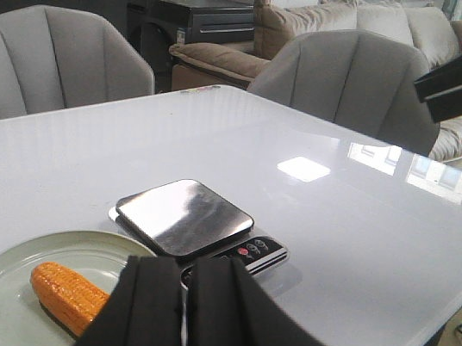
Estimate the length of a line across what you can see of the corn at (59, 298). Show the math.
Real size ≈ 4.7 cm
Endpoints: (48, 313), (80, 274)
Size in the image = √((80 - 48)² + (313 - 274)²) = 50 px
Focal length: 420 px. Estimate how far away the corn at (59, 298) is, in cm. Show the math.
Distance = focal length · real size / size in the image = 420 · 4.7 / 50 = 39.5 cm
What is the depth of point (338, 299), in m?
0.47
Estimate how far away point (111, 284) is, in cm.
45.9
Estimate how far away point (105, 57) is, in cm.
124.5
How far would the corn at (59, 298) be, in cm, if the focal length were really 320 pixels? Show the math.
Distance = focal length · real size / size in the image = 320 · 4.7 / 50 = 30.1 cm
